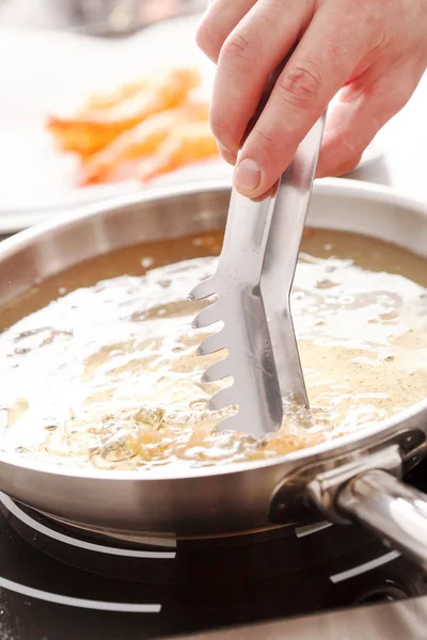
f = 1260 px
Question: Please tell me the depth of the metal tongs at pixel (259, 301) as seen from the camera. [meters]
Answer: 0.608

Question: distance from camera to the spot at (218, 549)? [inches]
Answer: 22.9

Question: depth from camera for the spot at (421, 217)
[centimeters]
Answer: 77.0

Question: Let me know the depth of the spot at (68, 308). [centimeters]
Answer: 77.4

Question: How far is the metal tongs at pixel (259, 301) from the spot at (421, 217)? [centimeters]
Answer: 20.0

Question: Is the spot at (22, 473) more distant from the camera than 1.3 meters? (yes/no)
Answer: No.

